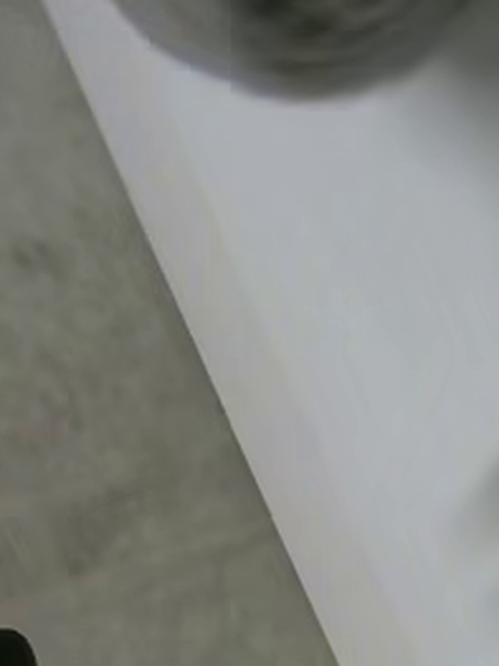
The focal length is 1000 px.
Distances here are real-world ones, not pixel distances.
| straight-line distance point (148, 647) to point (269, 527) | 9.9 cm |
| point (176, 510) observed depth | 58.6 cm |
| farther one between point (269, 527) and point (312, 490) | point (269, 527) |
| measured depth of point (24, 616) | 55.1 cm |
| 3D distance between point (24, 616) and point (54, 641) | 2.2 cm |
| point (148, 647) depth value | 54.8 cm |
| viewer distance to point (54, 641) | 54.6 cm |
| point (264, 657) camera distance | 54.9 cm |
